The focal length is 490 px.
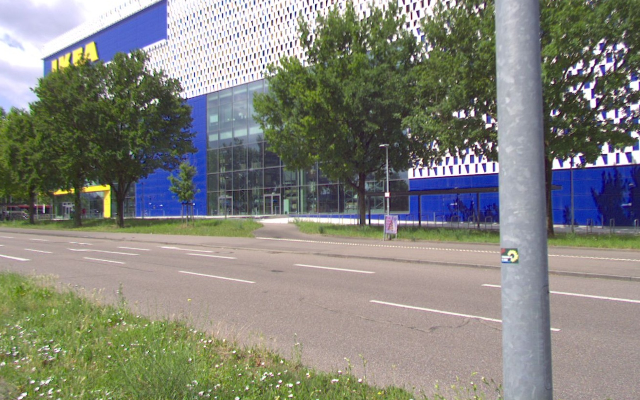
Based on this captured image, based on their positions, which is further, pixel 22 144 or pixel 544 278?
pixel 22 144

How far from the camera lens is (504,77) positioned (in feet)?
6.51

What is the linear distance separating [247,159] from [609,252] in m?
62.7

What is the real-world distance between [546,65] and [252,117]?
1221 inches

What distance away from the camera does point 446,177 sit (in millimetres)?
40475

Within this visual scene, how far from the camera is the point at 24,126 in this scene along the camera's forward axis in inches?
1814

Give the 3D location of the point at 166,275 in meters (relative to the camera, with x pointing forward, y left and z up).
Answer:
(11.69, 3.64, -1.74)

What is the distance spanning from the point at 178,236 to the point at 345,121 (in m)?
13.1

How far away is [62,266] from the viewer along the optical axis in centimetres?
1374

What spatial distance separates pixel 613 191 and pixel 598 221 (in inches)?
86.6

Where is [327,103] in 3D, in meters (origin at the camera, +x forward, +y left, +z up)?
(25.52, -0.42, 4.90)

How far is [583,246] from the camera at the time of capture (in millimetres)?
17854

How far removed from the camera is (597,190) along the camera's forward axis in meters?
33.2

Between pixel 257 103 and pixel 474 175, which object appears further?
pixel 474 175

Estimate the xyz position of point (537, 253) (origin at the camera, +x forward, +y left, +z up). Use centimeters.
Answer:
(1702, -774, -185)

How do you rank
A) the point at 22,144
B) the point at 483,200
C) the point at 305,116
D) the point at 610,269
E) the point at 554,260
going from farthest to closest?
the point at 22,144 > the point at 483,200 > the point at 305,116 > the point at 554,260 > the point at 610,269

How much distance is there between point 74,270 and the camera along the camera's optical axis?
1281 cm

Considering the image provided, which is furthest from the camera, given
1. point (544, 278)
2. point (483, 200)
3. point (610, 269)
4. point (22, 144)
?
point (22, 144)

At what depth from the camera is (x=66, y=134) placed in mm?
38555

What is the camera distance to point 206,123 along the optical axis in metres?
61.8

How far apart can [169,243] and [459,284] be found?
1990 centimetres

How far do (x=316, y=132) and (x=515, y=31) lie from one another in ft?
80.8

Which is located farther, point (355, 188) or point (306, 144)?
point (355, 188)
